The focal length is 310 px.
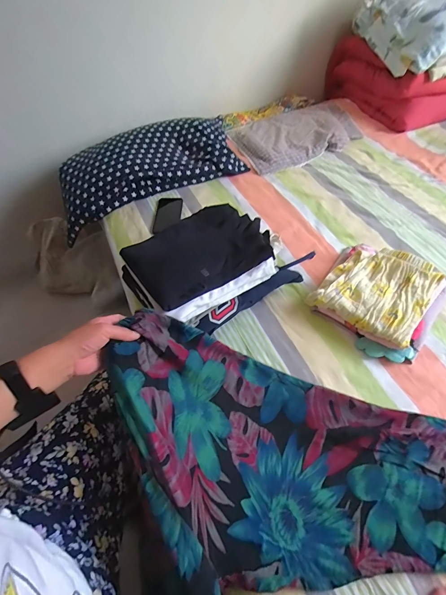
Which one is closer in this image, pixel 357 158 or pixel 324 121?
pixel 357 158

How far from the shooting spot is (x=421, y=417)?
1.837ft

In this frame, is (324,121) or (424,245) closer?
(424,245)

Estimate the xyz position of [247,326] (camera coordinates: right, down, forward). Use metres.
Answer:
(0.058, 0.067, 0.713)

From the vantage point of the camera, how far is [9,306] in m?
1.462

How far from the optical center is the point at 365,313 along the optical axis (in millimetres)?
645

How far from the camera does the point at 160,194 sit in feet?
3.327

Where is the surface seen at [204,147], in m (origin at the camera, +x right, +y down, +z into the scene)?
(-0.065, -0.523, 1.073)

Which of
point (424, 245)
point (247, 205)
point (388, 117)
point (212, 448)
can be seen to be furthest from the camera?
point (388, 117)

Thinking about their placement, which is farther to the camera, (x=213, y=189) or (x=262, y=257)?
(x=213, y=189)

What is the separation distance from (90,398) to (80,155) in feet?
2.772

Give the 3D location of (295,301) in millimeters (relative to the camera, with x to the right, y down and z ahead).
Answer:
(175, 9, 746)

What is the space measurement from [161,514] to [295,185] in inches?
37.61

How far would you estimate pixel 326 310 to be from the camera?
69.5cm

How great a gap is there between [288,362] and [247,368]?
0.114 metres

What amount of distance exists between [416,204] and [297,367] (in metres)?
0.670

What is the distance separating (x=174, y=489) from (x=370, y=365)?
0.445 m

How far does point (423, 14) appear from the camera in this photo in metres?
0.997

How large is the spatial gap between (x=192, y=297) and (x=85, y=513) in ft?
1.294

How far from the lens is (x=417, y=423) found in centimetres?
55.3

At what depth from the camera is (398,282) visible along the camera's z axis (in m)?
0.681

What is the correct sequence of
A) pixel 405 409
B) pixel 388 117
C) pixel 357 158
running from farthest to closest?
pixel 388 117 → pixel 357 158 → pixel 405 409

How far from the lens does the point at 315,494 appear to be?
49.7 cm
